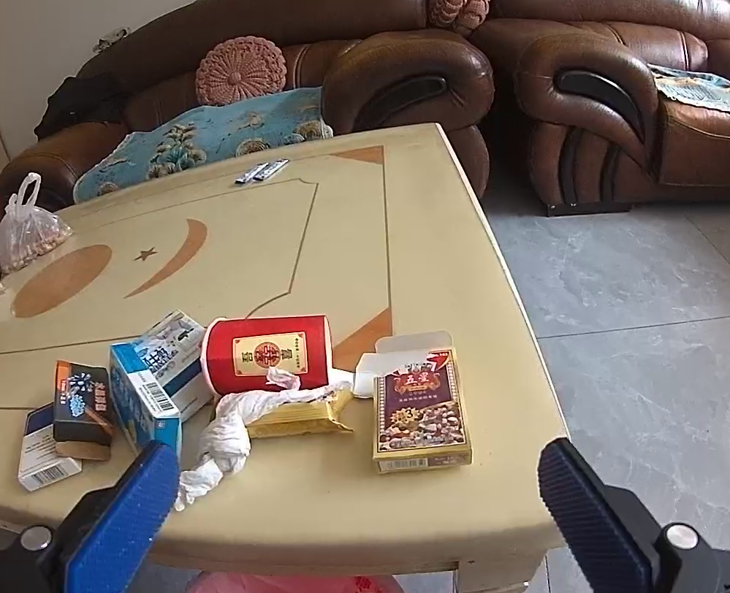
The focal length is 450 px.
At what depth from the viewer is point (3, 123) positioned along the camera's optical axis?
1997 mm

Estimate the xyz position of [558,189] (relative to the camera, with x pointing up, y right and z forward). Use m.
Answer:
(0.342, 0.609, 1.299)

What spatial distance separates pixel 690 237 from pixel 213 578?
152.6 cm

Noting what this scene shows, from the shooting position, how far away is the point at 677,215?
1278 mm

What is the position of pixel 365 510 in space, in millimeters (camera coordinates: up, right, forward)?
(-128, 1, 248)

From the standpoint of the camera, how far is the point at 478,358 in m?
0.333

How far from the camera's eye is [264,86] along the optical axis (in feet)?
4.992

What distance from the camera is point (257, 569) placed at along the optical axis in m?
0.251

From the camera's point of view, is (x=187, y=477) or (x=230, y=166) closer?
(x=187, y=477)

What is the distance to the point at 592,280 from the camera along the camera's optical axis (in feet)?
3.559

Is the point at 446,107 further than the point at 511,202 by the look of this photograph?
No

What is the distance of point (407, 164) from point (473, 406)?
466 millimetres

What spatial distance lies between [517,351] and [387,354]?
0.101 metres

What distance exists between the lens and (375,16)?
4.960 feet

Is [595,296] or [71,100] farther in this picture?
[71,100]

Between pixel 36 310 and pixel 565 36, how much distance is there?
1.388 meters

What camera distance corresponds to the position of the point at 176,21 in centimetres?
156.2

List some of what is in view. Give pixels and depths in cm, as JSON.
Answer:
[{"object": "tissue", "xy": [223, 444], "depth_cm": 26.0}, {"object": "brown card pack", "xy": [421, 415], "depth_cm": 27.2}]
